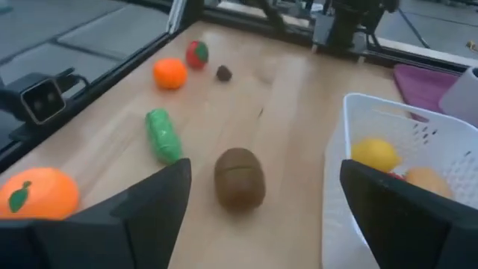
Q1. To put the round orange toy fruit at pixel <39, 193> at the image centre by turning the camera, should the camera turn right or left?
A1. left

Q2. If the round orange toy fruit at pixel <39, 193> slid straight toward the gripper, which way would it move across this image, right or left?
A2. right

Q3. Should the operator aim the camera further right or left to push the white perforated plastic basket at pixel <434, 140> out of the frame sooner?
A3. left

